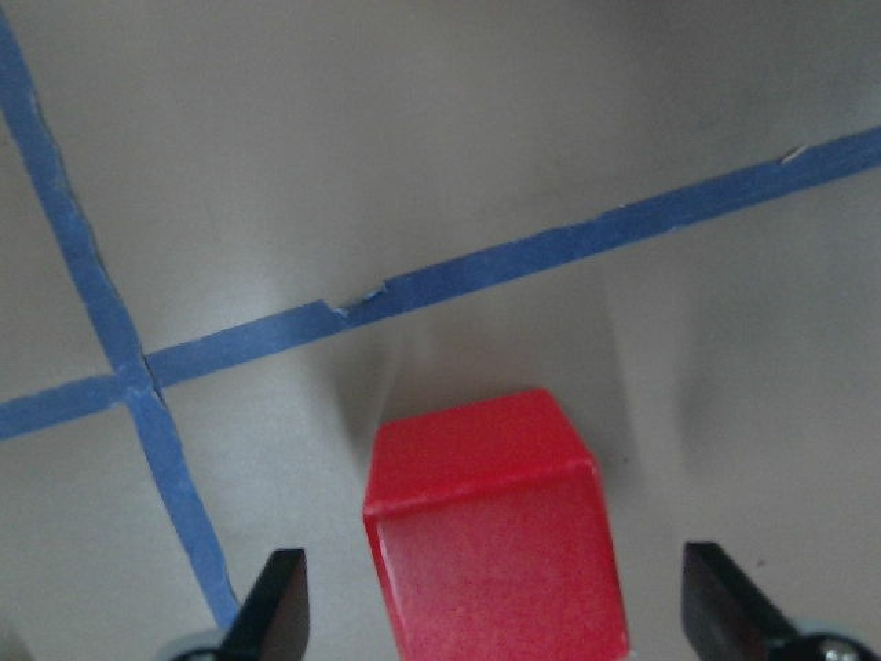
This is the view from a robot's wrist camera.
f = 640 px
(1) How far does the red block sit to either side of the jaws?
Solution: Left: 0.003 metres.
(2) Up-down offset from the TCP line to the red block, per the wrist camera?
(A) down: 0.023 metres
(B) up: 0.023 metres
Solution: (B) up: 0.023 metres
